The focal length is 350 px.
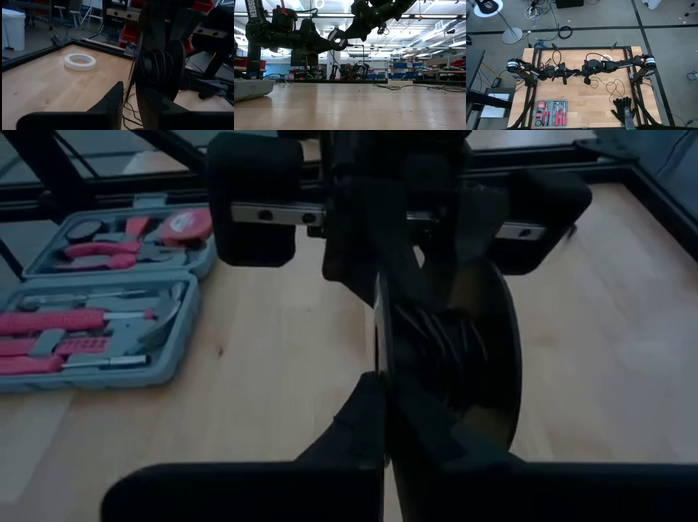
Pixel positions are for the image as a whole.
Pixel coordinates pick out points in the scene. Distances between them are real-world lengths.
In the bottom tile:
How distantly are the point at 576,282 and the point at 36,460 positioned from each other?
493mm

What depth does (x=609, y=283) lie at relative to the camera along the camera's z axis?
0.347 metres

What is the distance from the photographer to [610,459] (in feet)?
0.804

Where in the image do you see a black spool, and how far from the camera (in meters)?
(453,343), 0.130 meters

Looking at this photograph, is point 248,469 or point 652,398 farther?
point 652,398

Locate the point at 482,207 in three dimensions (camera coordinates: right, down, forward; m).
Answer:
(0.061, -0.057, 0.167)

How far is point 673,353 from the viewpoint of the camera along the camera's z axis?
0.294 meters

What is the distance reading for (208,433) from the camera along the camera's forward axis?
0.274 m

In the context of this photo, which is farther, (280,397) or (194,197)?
(194,197)

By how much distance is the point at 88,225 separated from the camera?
0.418 metres

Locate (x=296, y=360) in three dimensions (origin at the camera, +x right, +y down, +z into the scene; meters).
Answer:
(-0.049, 0.029, 0.311)

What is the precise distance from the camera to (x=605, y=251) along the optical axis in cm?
37.6

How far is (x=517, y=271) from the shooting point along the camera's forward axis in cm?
22.0

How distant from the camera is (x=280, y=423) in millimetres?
276

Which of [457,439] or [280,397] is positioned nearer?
[457,439]

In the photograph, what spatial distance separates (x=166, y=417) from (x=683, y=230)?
21.25 inches

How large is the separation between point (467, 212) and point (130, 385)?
11.30 inches

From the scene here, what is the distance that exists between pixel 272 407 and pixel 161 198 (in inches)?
12.84
